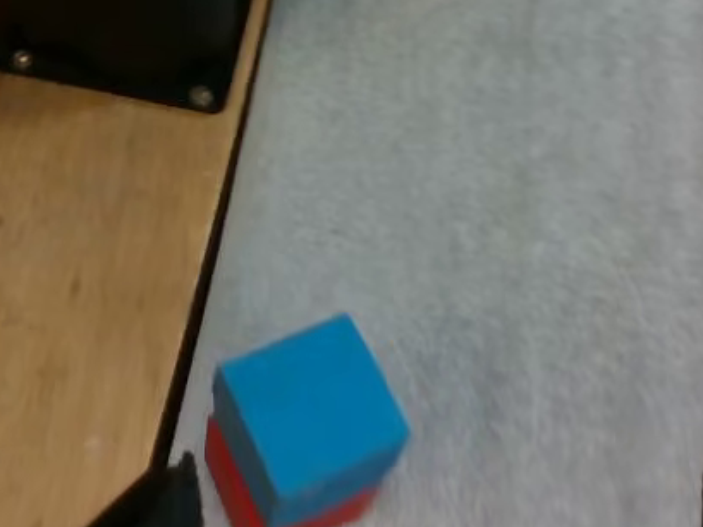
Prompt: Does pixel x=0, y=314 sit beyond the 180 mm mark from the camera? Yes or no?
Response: yes

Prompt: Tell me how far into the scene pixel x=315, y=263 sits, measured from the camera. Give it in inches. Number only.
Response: 15.2

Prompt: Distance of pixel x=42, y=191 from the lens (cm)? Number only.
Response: 38.7

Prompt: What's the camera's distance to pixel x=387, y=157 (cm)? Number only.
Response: 41.1

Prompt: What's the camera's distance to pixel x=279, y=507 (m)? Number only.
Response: 0.266

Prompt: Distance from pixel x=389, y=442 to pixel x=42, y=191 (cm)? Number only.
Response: 18.5

